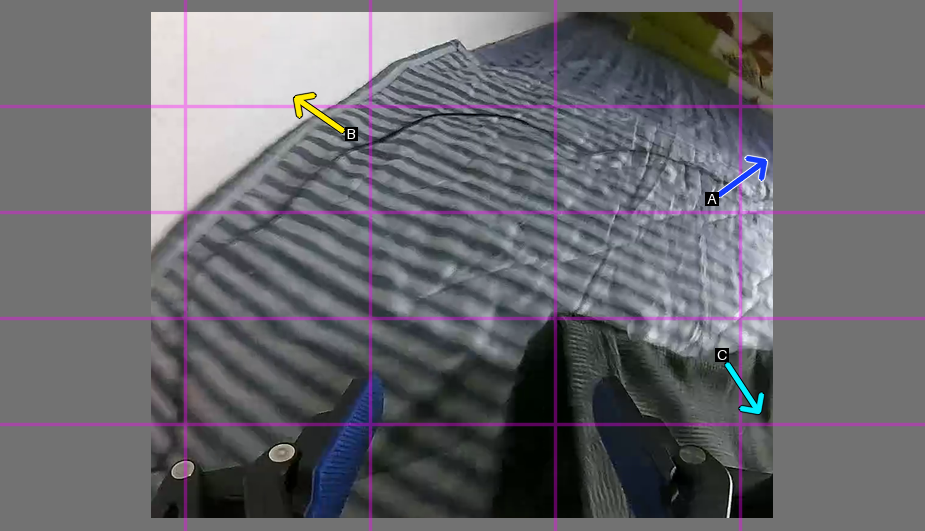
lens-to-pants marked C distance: 195 millimetres
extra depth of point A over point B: 217 millimetres
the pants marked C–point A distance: 583 millimetres
